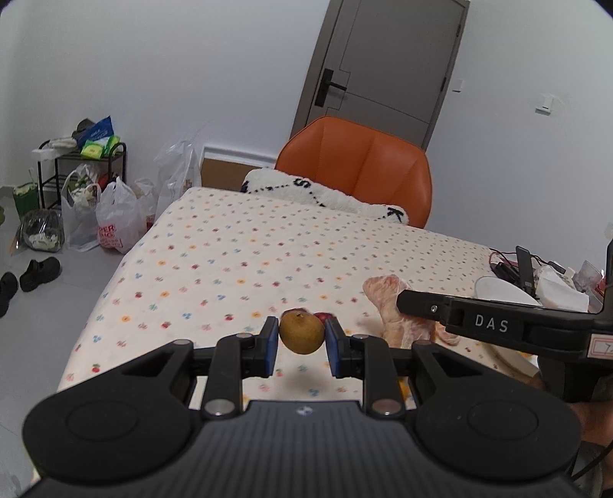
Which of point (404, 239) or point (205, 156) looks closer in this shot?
point (404, 239)

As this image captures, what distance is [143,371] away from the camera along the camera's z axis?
7.7 cm

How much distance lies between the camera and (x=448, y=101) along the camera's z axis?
1443 mm

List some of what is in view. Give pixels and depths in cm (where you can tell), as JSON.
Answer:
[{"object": "worktop", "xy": [230, 245], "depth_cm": 34.0}, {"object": "brown pear", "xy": [301, 331], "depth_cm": 14.6}, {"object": "red fruit", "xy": [323, 317]}]

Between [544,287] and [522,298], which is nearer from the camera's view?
[522,298]

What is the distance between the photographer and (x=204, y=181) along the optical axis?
152.7 cm

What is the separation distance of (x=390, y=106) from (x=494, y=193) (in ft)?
2.691

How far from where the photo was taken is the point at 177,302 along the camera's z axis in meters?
0.238

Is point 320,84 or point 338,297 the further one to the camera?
point 320,84

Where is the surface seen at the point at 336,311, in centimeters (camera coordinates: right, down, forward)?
(3.3, 5.6, 28.7)

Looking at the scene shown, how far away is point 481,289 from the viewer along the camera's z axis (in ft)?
1.142

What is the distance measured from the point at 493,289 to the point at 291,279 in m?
0.310

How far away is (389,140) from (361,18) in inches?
41.70

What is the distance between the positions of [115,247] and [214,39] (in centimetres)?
124.3

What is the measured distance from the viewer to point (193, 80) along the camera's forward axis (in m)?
1.288

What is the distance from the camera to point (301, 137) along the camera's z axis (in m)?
0.808

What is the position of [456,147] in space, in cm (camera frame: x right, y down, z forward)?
(87.7, -63.0, 139.4)

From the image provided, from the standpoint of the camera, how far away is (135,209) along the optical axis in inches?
47.59
